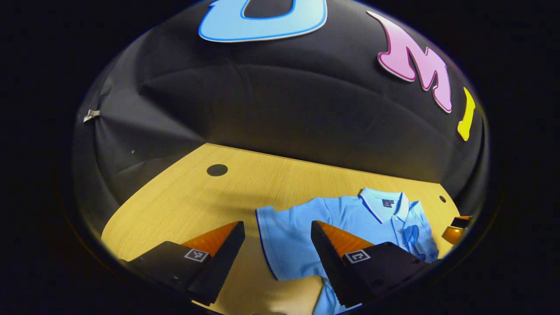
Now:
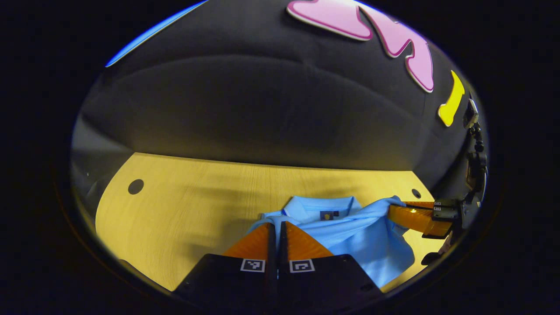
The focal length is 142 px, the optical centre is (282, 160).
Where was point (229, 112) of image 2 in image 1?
[333, 121]
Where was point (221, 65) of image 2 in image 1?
[338, 89]
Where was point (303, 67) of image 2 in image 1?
[380, 100]
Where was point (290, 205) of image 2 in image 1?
[360, 195]
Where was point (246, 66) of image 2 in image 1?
[352, 94]
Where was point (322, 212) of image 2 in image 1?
[383, 200]
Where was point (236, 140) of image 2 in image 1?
[328, 142]
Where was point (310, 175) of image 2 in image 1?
[368, 178]
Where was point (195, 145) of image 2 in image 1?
[291, 142]
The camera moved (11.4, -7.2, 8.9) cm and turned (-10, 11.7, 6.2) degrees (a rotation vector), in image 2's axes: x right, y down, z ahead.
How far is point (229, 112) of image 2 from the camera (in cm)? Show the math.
Match in image 1: (333, 121)
Lens distortion: too large to triangulate
Estimated depth ≈ 18.1 cm
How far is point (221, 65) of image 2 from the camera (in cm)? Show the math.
Match in image 1: (338, 89)
Lens distortion: too large to triangulate
Estimated depth ≈ 11.8 cm
